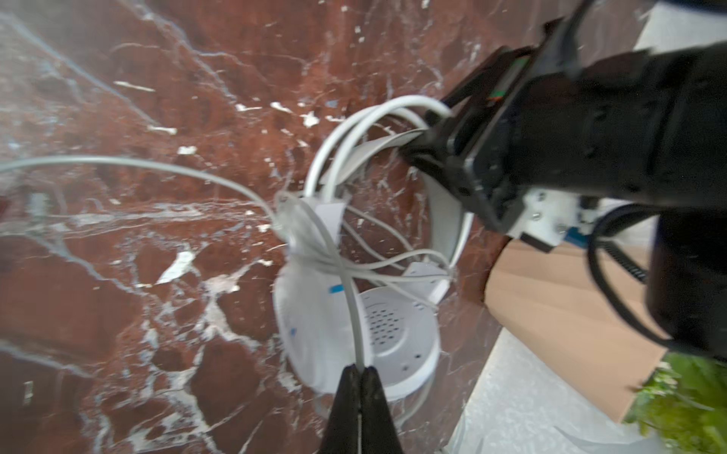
distance from camera to point (x=130, y=90) (centimeters): 13
point (x=199, y=312) camera range (centimeters): 19
camera range to point (x=504, y=35) (centimeters): 25
point (x=357, y=131) ↔ point (x=504, y=35) distance (centimeters): 21
point (x=555, y=39) camera depth (centimeters): 14
point (x=199, y=312) to point (x=555, y=39) straight line (centimeters): 28
